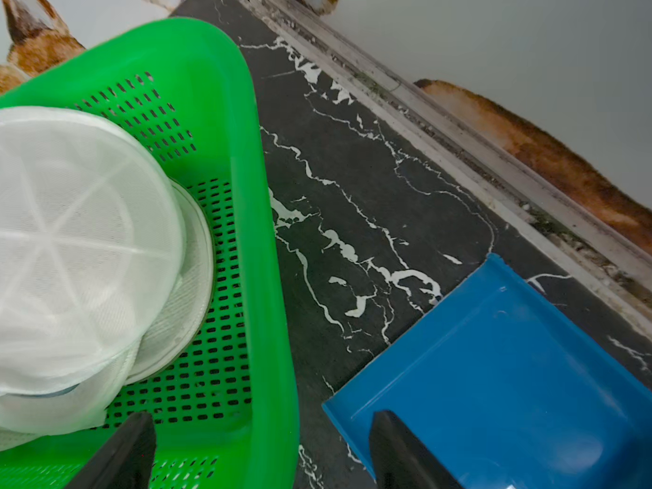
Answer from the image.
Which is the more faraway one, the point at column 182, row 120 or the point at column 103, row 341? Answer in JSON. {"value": "point at column 182, row 120"}
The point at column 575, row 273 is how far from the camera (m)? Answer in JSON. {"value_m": 0.216}
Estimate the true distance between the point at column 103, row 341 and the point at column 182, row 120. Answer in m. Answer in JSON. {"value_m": 0.151}
